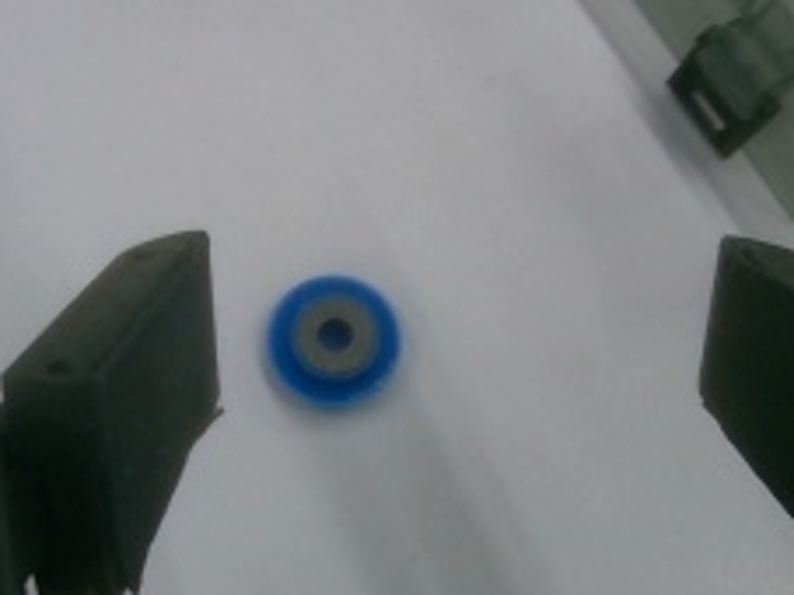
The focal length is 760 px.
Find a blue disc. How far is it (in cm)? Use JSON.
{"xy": [334, 330], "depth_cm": 16.9}
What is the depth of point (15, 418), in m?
0.06
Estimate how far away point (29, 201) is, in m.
0.18
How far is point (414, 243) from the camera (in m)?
0.18
